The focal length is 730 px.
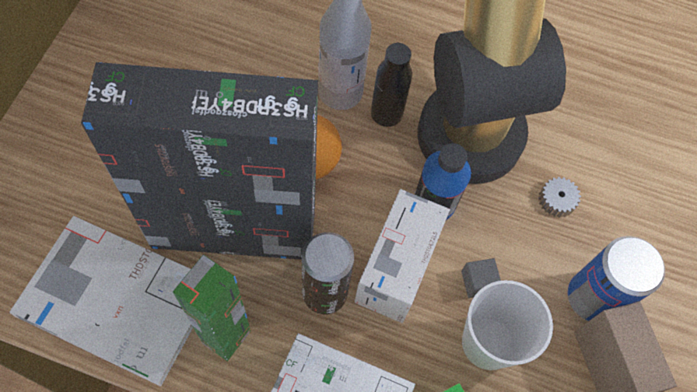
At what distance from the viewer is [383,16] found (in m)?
1.02

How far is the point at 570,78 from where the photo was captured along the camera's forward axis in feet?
3.28

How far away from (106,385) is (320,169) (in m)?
1.06

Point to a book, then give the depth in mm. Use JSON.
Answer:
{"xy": [109, 300], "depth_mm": 823}

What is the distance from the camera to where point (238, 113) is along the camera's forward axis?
1.990ft

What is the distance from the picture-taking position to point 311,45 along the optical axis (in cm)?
99.9

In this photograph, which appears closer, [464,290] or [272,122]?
[272,122]

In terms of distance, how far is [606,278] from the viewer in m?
0.76

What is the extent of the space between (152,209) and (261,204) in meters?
0.12

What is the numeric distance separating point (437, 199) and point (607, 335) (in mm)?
233

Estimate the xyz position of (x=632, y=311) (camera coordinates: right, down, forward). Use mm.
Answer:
(299, 121, 768)

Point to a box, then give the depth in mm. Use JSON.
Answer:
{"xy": [401, 256], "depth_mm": 798}

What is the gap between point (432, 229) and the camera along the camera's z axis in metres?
0.81

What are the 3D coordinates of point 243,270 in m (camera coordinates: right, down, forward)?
(-0.124, 0.088, 0.864)

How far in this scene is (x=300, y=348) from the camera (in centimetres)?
76.3

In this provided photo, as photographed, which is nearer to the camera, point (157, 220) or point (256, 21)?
point (157, 220)

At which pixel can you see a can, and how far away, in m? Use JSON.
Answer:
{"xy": [616, 277], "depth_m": 0.755}

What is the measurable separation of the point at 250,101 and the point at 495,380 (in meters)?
0.44

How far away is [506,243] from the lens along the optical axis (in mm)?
895

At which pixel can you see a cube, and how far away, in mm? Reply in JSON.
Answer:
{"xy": [479, 275], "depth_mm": 840}

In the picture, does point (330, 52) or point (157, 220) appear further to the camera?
point (330, 52)
